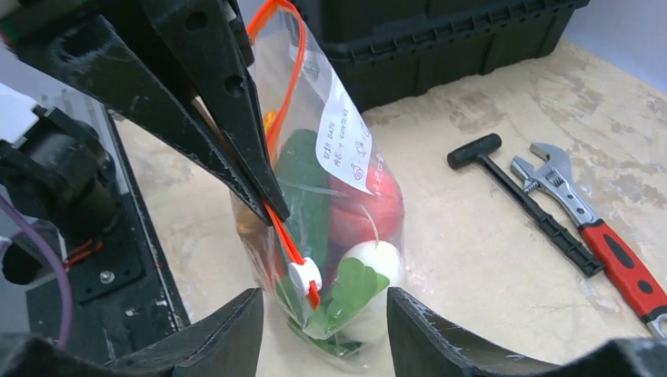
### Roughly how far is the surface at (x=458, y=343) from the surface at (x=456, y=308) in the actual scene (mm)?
approx. 328mm

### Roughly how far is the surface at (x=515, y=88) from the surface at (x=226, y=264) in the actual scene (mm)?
approx. 481mm

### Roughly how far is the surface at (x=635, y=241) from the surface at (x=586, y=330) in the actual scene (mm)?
approx. 129mm

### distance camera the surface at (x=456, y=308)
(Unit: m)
approx. 0.387m

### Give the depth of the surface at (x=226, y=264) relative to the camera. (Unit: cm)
approx. 43.1cm

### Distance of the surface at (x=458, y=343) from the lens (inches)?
approx. 3.3in

